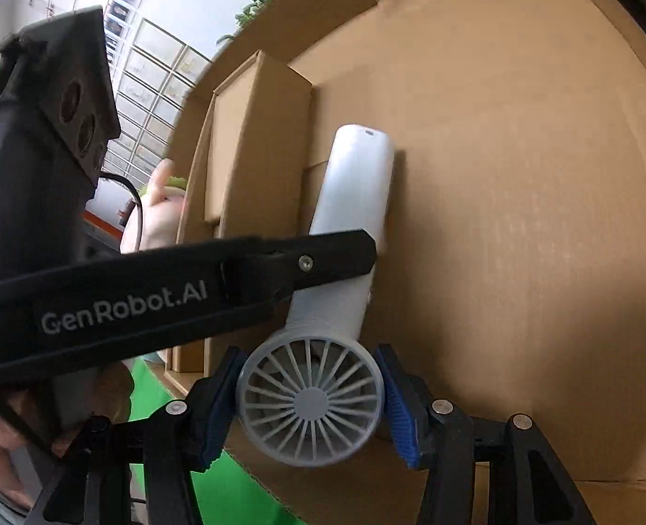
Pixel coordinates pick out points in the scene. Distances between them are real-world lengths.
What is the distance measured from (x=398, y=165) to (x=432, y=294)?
72 millimetres

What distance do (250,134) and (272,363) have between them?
15.2 cm

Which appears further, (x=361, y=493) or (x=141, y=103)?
(x=141, y=103)

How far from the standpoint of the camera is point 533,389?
0.263ft

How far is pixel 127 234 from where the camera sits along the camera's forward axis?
22.9 centimetres

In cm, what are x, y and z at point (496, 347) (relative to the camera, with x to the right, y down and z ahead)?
(7.0, 3.3, 9.6)

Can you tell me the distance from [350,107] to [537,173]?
135 millimetres

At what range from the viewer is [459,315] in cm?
11.1

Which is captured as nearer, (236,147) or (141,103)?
(236,147)

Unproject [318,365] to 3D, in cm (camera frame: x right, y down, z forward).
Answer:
(-0.1, 3.7, 9.8)

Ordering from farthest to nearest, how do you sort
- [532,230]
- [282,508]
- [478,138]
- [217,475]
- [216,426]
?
[217,475] → [282,508] → [478,138] → [532,230] → [216,426]

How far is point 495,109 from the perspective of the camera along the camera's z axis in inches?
4.21

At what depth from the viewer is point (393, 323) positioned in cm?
13.6

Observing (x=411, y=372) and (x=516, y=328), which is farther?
(x=411, y=372)

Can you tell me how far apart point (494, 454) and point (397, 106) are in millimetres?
177

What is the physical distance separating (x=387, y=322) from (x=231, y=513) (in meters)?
0.206

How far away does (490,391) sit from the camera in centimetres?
9.4

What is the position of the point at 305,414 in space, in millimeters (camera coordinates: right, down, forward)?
(-6, 53, 91)

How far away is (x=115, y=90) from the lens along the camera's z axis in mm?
1336

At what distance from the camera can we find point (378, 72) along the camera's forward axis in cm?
16.8

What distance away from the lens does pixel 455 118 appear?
0.123 meters

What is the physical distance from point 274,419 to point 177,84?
1815 mm

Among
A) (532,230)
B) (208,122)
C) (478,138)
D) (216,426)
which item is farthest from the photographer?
(208,122)
